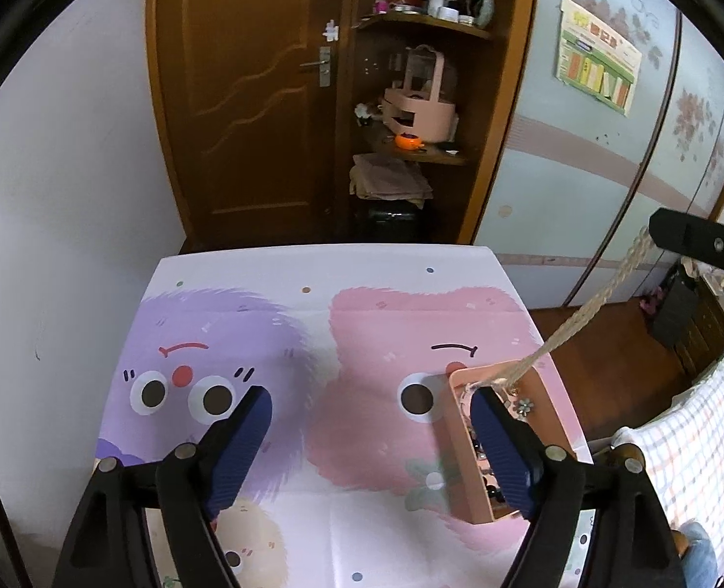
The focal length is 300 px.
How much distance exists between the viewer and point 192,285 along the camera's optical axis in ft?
1.502

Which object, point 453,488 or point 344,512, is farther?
point 453,488

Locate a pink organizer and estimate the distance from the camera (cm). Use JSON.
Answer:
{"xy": [418, 108], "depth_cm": 78.3}

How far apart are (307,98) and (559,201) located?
1116mm

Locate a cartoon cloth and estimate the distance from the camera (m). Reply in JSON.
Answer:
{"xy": [281, 351], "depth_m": 0.384}

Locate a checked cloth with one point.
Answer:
[701,449]

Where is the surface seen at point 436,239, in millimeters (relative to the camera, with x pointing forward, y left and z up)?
(1154, -292, 216)

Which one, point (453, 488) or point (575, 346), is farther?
point (575, 346)

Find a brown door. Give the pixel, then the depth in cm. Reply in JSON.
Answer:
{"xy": [252, 108], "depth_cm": 110.6}

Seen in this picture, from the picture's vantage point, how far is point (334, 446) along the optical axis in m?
0.300

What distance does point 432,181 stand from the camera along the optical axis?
112.2cm

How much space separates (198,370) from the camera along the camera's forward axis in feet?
1.150

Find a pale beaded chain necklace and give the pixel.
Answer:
(575, 322)

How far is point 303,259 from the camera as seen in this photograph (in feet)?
1.688

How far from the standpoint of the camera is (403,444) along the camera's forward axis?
30.7cm

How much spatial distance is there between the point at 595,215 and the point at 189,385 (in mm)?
1422

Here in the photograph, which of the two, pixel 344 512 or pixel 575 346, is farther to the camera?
pixel 575 346

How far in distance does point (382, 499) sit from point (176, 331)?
0.365 m

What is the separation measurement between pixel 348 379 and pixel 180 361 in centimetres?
23.7

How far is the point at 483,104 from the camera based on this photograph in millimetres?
674

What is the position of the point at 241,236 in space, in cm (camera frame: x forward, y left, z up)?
(160.8, 68.9, 33.6)

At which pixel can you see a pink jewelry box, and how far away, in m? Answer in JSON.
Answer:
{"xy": [539, 411], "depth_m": 0.315}

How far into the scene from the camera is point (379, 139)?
0.853 meters
